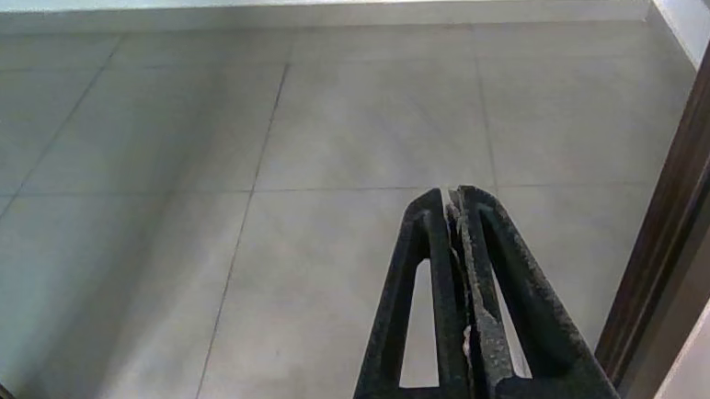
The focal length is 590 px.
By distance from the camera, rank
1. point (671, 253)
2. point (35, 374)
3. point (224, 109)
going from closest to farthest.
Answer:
point (671, 253)
point (35, 374)
point (224, 109)

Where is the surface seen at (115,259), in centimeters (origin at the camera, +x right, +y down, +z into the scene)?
(-51.1, 13.0, 130.2)

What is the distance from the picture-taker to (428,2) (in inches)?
75.78

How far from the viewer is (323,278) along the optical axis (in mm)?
1215

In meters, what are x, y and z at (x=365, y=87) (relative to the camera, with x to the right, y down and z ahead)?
(0.030, -0.309, 1.658)

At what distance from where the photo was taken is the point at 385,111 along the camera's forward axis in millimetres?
1571

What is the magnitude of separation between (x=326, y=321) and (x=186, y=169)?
0.577 metres

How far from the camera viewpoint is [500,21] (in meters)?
1.824

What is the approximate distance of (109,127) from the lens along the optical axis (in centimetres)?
162.0

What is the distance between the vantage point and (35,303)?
1.240 m

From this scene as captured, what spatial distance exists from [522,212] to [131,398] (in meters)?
0.863

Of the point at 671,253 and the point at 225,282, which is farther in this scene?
the point at 225,282

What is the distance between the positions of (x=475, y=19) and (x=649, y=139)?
27.24 inches

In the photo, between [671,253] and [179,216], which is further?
[179,216]

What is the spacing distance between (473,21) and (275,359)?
1.238 m

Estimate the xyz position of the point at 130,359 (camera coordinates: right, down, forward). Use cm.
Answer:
(-42.1, 30.0, 113.0)

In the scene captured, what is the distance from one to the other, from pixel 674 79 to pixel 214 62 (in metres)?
1.314

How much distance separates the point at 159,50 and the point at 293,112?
54.4 cm

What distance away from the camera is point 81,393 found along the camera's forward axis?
1.088 metres

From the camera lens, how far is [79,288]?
1256 millimetres

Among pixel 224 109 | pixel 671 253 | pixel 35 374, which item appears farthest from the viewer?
pixel 224 109

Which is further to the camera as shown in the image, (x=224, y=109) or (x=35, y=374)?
(x=224, y=109)

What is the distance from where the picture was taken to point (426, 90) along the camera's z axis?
1.623 meters
